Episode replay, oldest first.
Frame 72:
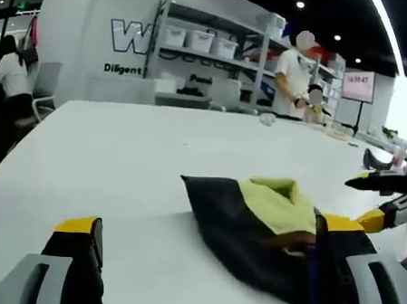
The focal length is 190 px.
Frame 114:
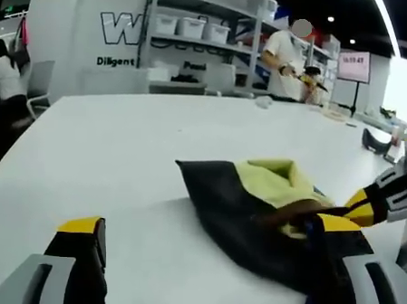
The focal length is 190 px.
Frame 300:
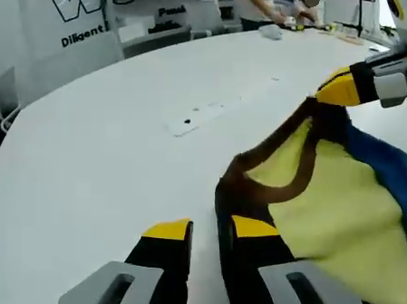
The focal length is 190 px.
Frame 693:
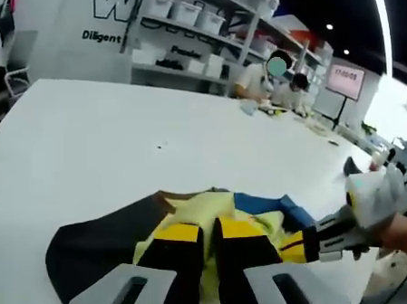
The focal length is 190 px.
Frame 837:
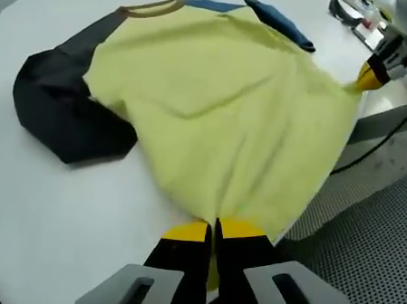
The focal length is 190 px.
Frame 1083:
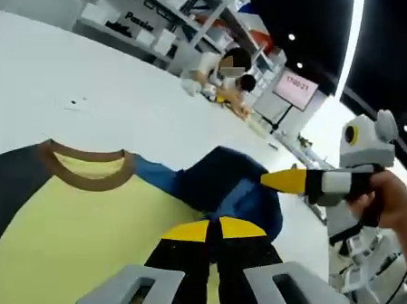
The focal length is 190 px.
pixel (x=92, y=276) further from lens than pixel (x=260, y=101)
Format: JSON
{"estimate": false}

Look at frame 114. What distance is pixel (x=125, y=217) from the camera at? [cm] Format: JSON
{"estimate_cm": 22.9}

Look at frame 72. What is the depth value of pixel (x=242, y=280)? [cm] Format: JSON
{"estimate_cm": 18.1}

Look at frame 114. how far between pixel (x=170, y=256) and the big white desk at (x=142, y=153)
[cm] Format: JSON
{"estimate_cm": 25.5}

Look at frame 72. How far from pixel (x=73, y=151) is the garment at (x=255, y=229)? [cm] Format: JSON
{"estimate_cm": 40.4}

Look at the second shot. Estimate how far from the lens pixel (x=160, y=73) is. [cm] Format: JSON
{"estimate_cm": 200.9}

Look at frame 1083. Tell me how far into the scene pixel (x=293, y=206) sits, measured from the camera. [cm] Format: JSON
{"estimate_cm": 58.7}

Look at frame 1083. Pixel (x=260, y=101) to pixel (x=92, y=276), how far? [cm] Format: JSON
{"estimate_cm": 528.5}

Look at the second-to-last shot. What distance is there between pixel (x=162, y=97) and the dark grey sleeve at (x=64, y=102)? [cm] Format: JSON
{"estimate_cm": 11.3}

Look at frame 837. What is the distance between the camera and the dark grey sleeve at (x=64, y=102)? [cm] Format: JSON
{"estimate_cm": 16.5}

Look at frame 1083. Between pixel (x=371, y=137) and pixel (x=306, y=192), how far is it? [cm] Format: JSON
{"estimate_cm": 10.7}

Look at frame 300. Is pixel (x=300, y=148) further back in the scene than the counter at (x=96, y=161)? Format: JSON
{"estimate": false}

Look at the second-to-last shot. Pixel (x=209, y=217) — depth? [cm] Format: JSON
{"estimate_cm": 12.9}

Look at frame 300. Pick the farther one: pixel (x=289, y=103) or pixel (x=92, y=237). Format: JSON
{"estimate": "pixel (x=289, y=103)"}

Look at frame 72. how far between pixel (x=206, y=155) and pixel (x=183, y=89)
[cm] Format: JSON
{"estimate_cm": 199.1}

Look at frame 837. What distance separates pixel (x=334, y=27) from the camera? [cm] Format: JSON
{"estimate_cm": 43.5}

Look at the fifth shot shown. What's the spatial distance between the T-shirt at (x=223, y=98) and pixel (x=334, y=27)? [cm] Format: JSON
{"estimate_cm": 61.0}

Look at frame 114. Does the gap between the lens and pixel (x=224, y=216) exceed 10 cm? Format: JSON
{"estimate": true}

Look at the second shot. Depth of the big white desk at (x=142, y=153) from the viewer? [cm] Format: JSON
{"estimate_cm": 39.8}

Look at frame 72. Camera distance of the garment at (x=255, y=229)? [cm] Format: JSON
{"estimate_cm": 22.8}

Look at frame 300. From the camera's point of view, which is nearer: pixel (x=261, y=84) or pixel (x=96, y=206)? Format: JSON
{"estimate": "pixel (x=96, y=206)"}

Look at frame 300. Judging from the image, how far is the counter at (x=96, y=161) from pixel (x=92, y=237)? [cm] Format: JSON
{"estimate_cm": 11.8}

